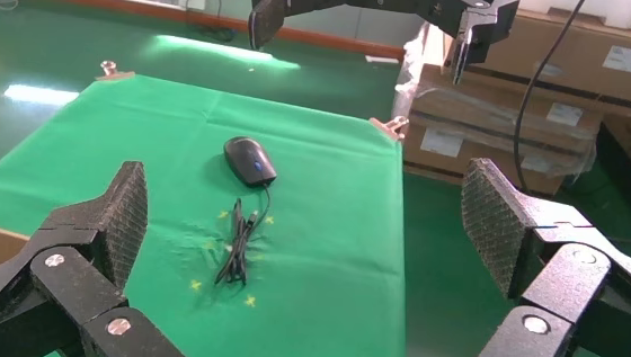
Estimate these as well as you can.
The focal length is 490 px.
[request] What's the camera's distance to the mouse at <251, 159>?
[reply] 728 millimeters
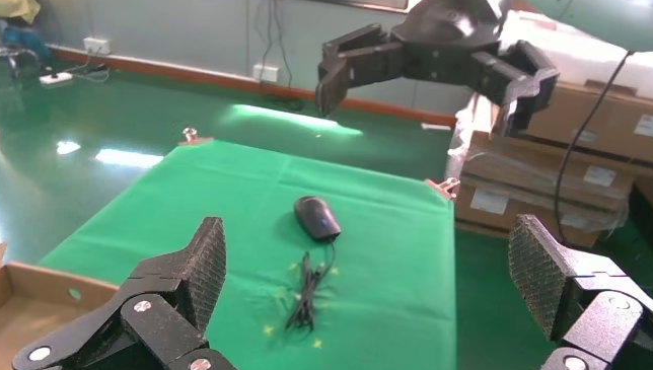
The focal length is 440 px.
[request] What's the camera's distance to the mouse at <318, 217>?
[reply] 732 millimeters
